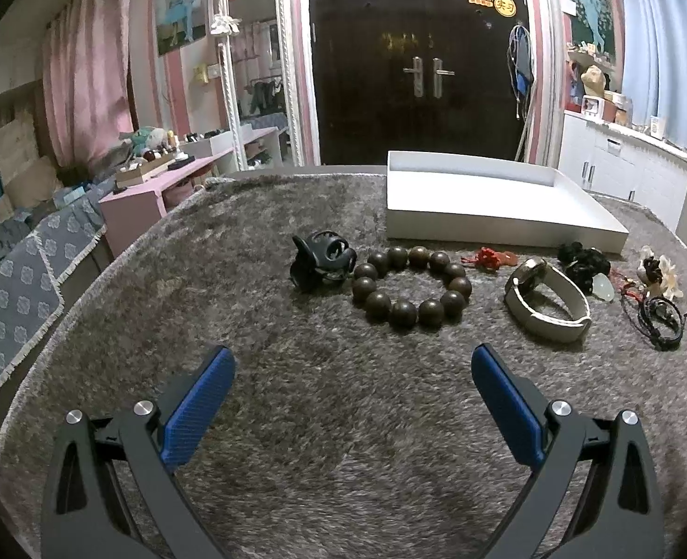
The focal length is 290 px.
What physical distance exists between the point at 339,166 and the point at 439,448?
505 millimetres

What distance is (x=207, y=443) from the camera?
0.434ft

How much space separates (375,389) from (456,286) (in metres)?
0.105

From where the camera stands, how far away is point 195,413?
0.075 metres

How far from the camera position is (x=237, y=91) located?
143.4 cm

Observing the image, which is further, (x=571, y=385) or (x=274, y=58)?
(x=274, y=58)

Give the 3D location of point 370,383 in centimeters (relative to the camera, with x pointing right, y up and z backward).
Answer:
(1.6, -6.3, -16.6)

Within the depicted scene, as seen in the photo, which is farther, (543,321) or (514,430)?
(543,321)

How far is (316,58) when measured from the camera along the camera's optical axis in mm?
1445

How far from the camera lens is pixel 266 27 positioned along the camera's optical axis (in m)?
1.174

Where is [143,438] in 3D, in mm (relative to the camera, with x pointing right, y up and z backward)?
(-51, -41, -52)

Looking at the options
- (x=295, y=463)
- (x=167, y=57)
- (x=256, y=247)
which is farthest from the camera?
(x=167, y=57)

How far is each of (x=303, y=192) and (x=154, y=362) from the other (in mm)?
317

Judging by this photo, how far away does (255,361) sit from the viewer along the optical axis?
0.182 m

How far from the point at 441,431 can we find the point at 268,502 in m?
0.099

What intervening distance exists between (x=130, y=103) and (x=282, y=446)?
238.7 centimetres

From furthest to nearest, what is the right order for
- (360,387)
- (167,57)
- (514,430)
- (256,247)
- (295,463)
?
1. (167,57)
2. (256,247)
3. (360,387)
4. (295,463)
5. (514,430)

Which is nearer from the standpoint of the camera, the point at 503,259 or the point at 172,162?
the point at 503,259

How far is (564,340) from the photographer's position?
16.7cm

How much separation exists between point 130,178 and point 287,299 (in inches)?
56.30

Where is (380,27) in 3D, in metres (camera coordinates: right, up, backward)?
(0.217, 1.551, -1.262)

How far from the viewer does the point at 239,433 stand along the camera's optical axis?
140 millimetres

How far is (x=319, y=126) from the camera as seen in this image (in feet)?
5.702
